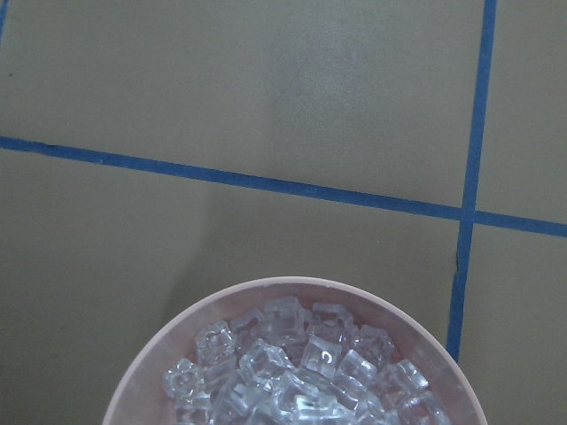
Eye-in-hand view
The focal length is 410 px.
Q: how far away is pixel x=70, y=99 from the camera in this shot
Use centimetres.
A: 33.6 cm.
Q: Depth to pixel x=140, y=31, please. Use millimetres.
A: 343 mm.
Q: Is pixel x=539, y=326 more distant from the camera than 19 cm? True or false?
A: True.
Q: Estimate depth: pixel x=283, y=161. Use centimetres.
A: 32.4 cm.
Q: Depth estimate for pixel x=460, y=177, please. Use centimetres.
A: 31.8 cm.
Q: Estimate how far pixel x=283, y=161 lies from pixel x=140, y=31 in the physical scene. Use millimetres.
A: 164 mm.
